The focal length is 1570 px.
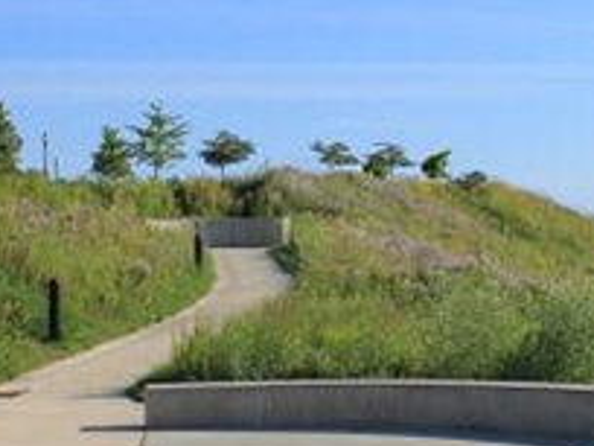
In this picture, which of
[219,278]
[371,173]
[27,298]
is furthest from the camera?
[371,173]

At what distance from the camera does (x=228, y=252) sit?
42.6 m

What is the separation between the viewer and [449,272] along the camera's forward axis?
31.6 metres

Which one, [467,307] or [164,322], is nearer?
[467,307]

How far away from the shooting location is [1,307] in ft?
73.5

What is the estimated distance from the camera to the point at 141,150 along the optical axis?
3115 inches

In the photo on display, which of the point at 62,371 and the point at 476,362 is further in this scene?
the point at 62,371

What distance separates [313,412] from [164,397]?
1.36 metres

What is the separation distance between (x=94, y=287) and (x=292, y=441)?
13.6 meters

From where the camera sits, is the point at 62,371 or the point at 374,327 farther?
the point at 62,371

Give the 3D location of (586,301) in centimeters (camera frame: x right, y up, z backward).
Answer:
(272, -74, -1464)

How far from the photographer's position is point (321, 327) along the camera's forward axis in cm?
1636

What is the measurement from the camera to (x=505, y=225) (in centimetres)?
5615

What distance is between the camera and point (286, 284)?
3276 cm

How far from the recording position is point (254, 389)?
559 inches

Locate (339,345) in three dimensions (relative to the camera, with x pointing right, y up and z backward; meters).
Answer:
(0.42, -1.21, -15.58)

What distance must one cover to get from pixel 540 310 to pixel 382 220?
3585 centimetres

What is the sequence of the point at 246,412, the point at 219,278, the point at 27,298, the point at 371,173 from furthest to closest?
1. the point at 371,173
2. the point at 219,278
3. the point at 27,298
4. the point at 246,412

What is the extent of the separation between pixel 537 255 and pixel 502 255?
131 inches

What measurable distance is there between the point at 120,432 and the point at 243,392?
114 cm

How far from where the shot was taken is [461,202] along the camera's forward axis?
192 ft

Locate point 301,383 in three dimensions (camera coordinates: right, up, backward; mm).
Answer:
(42, -1443, -14179)

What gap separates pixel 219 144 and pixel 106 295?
50.1 meters
